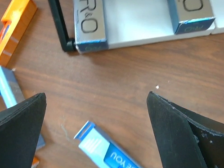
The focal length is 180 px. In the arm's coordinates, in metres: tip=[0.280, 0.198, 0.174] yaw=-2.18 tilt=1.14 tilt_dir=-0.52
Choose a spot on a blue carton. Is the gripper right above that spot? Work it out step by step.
Blue carton: at (114, 157)
Where the gripper would land: (113, 108)
Gap right in the picture ≈ 0.003 m
Gap up in the picture ≈ -0.074 m
Picture right, in the arm's axes = (cos(yaw), sin(yaw)) = (cos(-2.18), sin(-2.18)) = (-0.572, -0.820)
Picture up, in the arm's axes = (-sin(yaw), cos(yaw)) = (0.820, -0.572)
Move = gap right × picture right + gap up × picture up = 0.003 × (-0.572, -0.820) + (-0.074) × (0.820, -0.572) = (-0.062, 0.040) m
Target = tip + move = (0.280, 0.198) + (-0.062, 0.040) = (0.218, 0.238) m
Length of the move = √((-0.062)² + 0.040²) = 0.074 m
Lined up (within 0.02 m)? 0.074 ≥ 0.02, so no
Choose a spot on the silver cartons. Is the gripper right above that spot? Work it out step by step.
Silver cartons: at (90, 18)
Where the gripper would land: (113, 108)
Gap right in the picture ≈ -0.026 m
Gap up in the picture ≈ 0.131 m
Picture right, in the arm's axes = (cos(yaw), sin(yaw)) = (cos(-2.18), sin(-2.18)) = (-0.572, -0.820)
Picture up, in the arm's axes = (-sin(yaw), cos(yaw)) = (0.820, -0.572)
Move = gap right × picture right + gap up × picture up = -0.026 × (-0.572, -0.820) + 0.131 × (0.820, -0.572) = (0.122, -0.054) m
Target = tip + move = (0.280, 0.198) + (0.122, -0.054) = (0.402, 0.144) m
Length of the move = √(0.122² + (-0.054)²) = 0.133 m
Lined up (within 0.02 m)? 0.133 ≥ 0.02, so no
